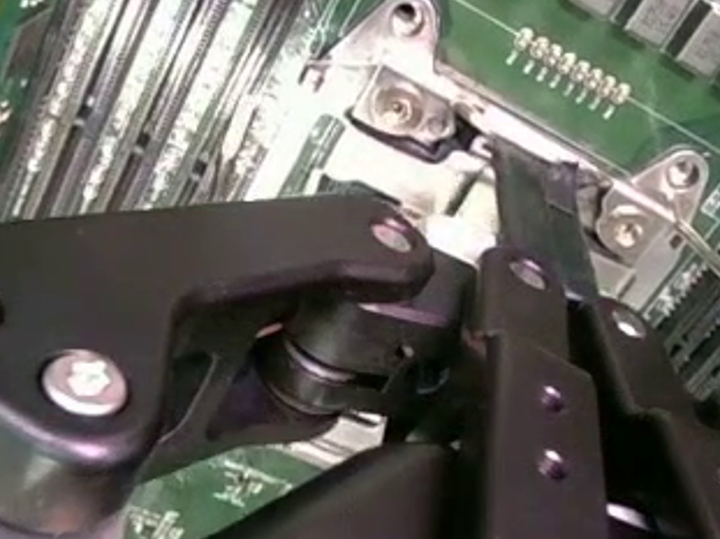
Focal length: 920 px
Pixel column 313, row 461 lies at roughly 19.5 centimetres from the camera.
From where the picture was taken, pixel column 688, row 466 is about 9.0 centimetres away.
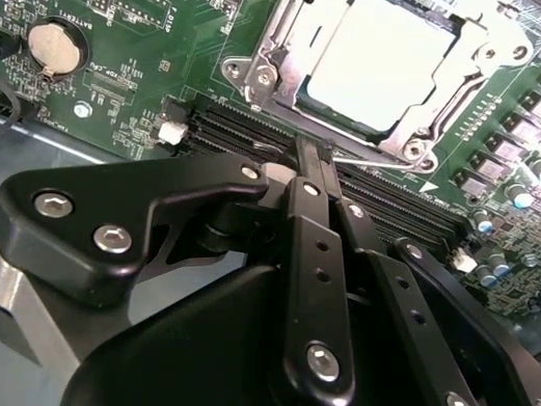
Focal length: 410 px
Pixel column 397, row 22 lies at roughly 14.0 centimetres from the camera.
From where the picture was taken, pixel column 70, row 95 is about 17.5 centimetres away.
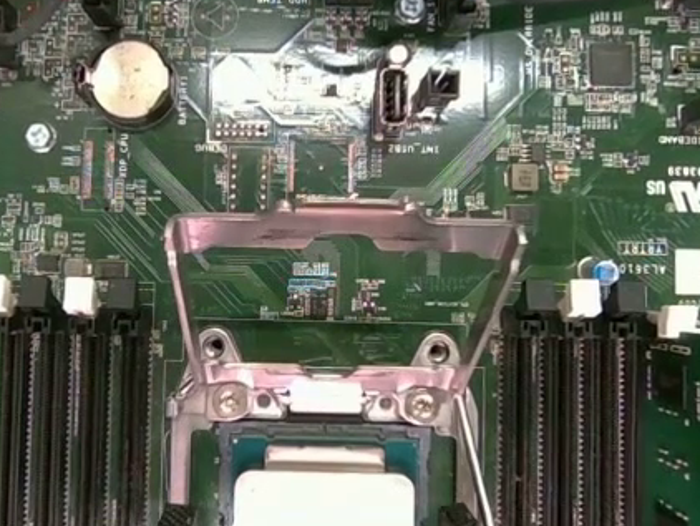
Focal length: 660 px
Pixel column 342, row 113 lies at roughly 16.8 centimetres from the camera.
From where the picture was taken, pixel column 377, row 45 is about 17.0 centimetres away.
